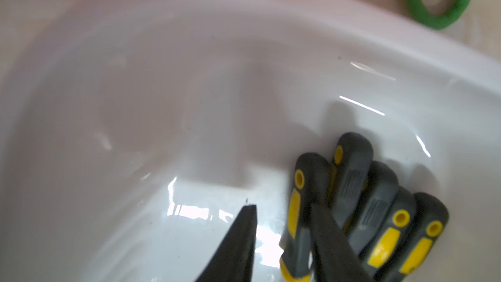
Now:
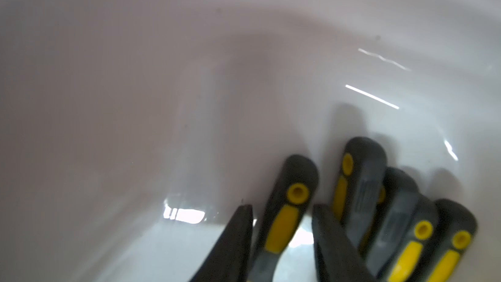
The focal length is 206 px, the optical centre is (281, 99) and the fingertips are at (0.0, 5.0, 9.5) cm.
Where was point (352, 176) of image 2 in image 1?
[341, 166]
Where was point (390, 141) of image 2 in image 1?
[376, 136]
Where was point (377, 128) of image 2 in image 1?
[365, 125]
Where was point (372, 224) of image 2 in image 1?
[355, 209]
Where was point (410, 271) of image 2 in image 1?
[389, 255]
